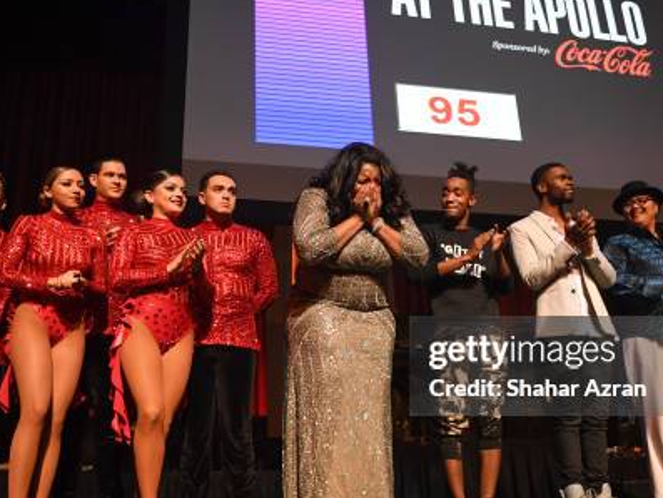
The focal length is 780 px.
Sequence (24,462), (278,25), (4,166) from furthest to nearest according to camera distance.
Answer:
(4,166)
(278,25)
(24,462)

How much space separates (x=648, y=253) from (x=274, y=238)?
280 centimetres

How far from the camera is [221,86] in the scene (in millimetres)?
4478

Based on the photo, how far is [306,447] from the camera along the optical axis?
284 cm

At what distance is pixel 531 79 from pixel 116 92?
11.7ft

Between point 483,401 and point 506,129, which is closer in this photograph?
point 483,401

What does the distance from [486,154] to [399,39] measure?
0.92 meters

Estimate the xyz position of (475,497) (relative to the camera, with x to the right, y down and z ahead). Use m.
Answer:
(0.82, 1.41, 4.45)

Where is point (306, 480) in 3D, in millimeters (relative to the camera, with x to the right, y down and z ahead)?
(-91, 835, 2812)

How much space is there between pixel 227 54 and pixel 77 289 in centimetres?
219

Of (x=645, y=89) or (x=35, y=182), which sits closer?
(x=645, y=89)

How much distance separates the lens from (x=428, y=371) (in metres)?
3.21

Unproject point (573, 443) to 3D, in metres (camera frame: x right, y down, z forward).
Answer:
(0.97, 0.78, 3.14)

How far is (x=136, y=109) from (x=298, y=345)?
438 cm

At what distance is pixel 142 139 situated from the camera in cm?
666

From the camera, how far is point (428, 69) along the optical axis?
4.86m

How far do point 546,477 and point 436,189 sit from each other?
1804 mm

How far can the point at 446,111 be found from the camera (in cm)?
481

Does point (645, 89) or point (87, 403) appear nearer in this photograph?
point (87, 403)

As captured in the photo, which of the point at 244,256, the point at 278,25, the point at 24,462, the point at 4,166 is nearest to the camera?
the point at 24,462

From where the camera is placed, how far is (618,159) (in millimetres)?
4955

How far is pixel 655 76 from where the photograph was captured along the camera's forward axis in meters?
5.34

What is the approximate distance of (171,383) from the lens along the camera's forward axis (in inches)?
111
